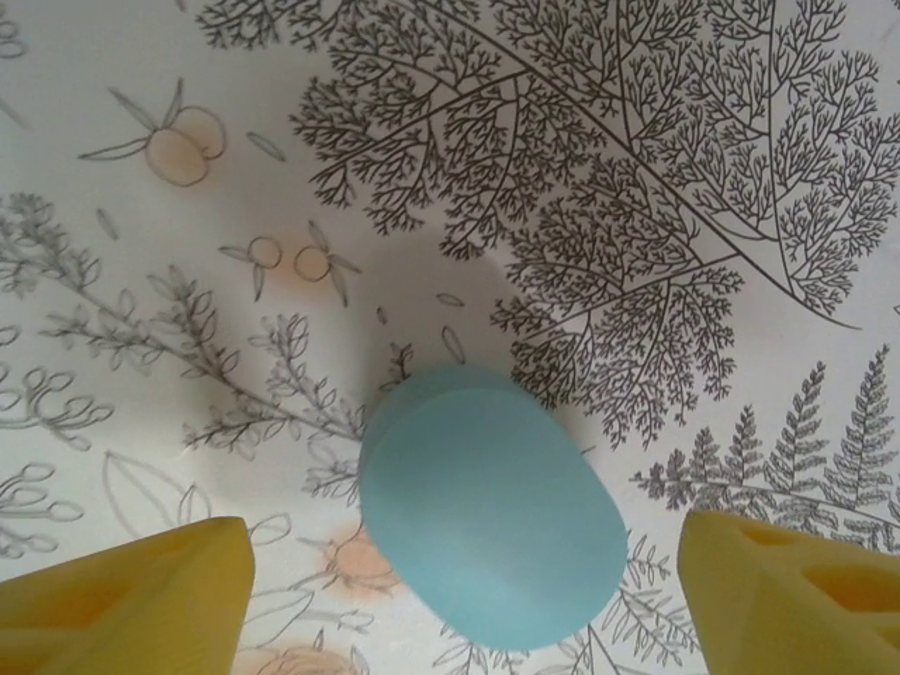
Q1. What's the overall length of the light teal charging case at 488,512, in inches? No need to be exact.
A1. The longest side of the light teal charging case at 488,512 is approximately 2 inches.

